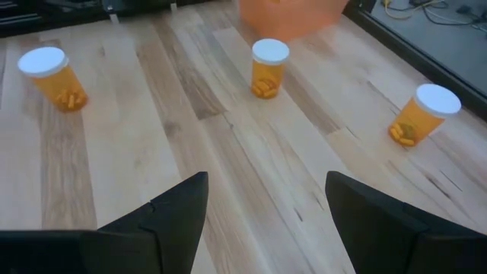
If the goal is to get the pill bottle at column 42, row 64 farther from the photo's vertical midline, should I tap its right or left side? right
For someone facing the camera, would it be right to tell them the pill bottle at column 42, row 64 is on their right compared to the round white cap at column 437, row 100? yes
